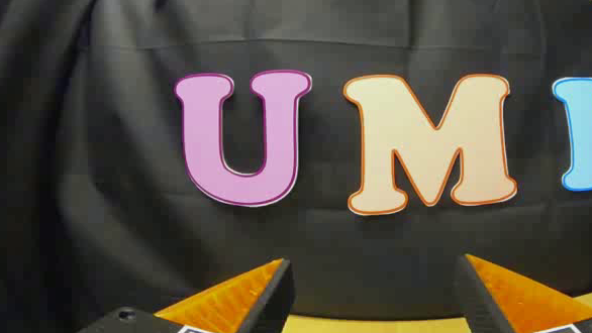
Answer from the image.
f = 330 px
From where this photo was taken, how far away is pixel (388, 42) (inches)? 22.6 inches
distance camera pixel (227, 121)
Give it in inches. 25.3 inches
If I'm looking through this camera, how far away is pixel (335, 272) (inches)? 24.6 inches
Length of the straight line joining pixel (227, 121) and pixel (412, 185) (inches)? 15.2 inches
